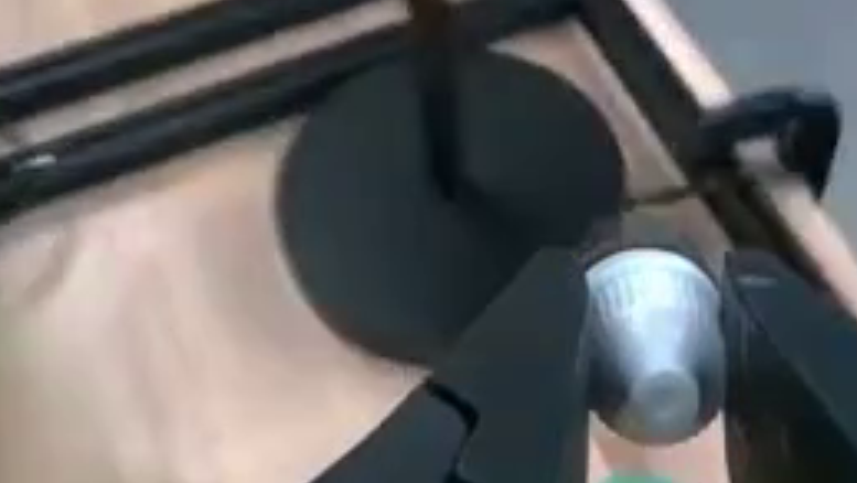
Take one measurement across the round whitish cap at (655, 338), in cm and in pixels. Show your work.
Actual size ≈ 1.9 cm
Opposite edges: (653, 249), (658, 444)
Size in the image = √((658 − 653)² + (444 − 249)²) = 195 px
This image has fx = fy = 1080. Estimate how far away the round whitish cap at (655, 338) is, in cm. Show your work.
Depth = focal length × actual size / size in the image = 1080 × 1.9 / 195 = 10.5 cm
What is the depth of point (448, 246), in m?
0.445
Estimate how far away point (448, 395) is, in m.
0.073
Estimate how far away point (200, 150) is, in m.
0.506
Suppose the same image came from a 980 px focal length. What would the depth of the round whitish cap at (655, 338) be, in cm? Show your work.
Depth = focal length × actual size / size in the image = 980 × 1.9 / 195 = 9.5 cm
